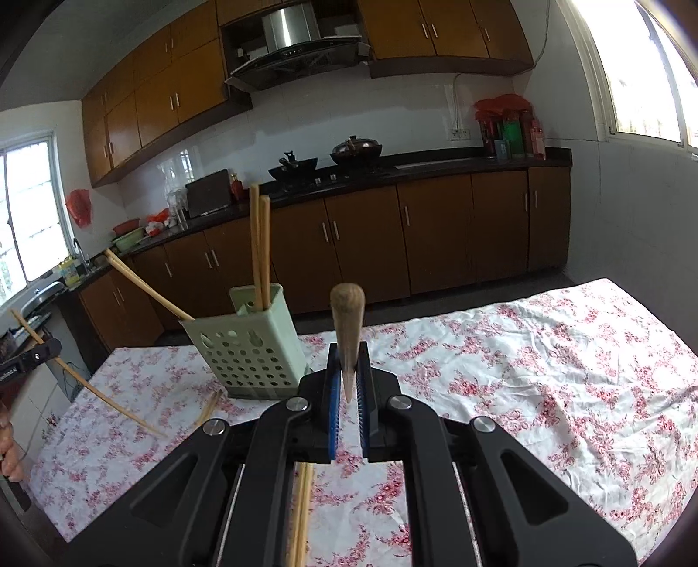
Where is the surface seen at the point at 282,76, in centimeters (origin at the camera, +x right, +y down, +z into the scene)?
(-44.4, -138.4, 137.1)

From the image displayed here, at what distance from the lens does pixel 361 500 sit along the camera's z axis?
18.9cm

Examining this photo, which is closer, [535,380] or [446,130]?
[535,380]

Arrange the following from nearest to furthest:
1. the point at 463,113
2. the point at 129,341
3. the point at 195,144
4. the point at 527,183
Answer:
the point at 527,183 < the point at 129,341 < the point at 463,113 < the point at 195,144

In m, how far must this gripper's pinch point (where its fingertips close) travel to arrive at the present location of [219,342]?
0.224

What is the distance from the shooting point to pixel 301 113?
1617 mm

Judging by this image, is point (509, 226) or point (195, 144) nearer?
point (509, 226)

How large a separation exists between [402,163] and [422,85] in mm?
639

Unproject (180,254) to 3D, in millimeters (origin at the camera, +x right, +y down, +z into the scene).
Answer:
(-1086, -190, 1499)

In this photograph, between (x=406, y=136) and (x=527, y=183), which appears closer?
(x=527, y=183)

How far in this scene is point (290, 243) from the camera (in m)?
1.456

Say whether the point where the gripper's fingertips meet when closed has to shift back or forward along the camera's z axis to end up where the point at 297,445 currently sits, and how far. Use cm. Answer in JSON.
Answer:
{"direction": "back", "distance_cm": 6.4}

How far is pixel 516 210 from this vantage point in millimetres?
1295

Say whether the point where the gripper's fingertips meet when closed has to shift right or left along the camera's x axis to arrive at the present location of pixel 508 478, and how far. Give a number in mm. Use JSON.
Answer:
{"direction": "right", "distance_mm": 38}

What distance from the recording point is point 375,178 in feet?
4.299

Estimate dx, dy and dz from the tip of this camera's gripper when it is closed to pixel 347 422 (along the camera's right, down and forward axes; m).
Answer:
(-0.002, 0.124, 0.153)

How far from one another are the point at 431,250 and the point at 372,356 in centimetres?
118.5

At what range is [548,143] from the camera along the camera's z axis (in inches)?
50.59

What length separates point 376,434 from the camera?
0.069 m

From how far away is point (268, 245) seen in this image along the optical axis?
8.40 inches

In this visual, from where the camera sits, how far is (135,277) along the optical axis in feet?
0.726

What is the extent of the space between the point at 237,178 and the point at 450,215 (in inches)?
60.15

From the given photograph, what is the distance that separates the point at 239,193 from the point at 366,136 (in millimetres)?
1009

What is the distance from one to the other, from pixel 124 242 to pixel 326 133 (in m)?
1.917

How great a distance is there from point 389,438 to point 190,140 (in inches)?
94.65

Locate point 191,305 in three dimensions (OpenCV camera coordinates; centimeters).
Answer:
(-110.5, 15.6, 166.9)

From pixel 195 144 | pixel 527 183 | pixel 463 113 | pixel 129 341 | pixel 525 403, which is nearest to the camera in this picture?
pixel 525 403
